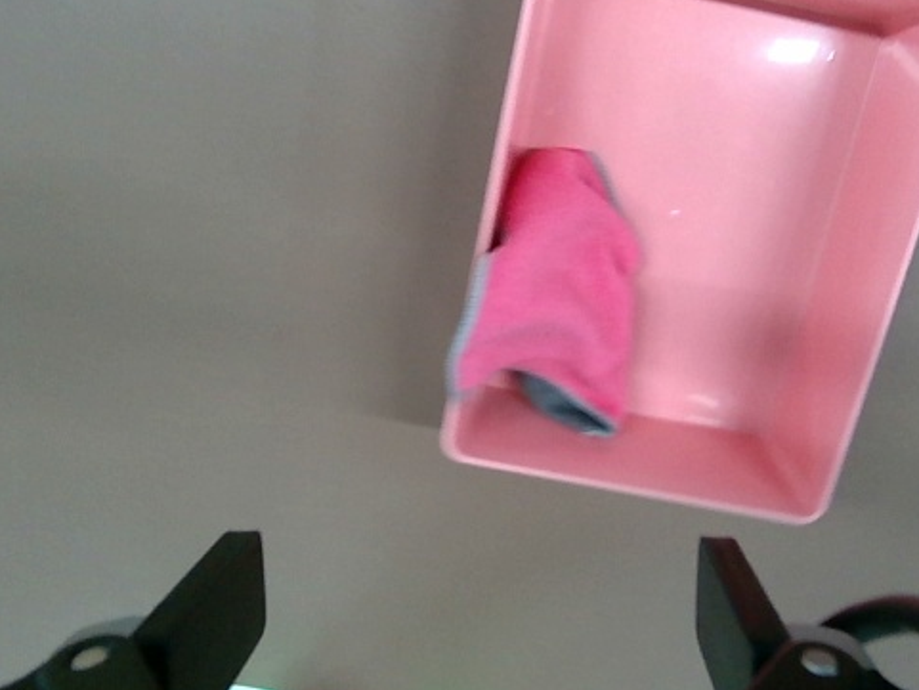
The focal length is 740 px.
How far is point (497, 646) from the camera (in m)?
0.604
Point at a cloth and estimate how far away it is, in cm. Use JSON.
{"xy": [558, 301], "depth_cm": 44.8}
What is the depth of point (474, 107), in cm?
49.6
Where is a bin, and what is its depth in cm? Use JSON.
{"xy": [761, 146], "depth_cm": 50.2}
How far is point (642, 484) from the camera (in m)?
0.469
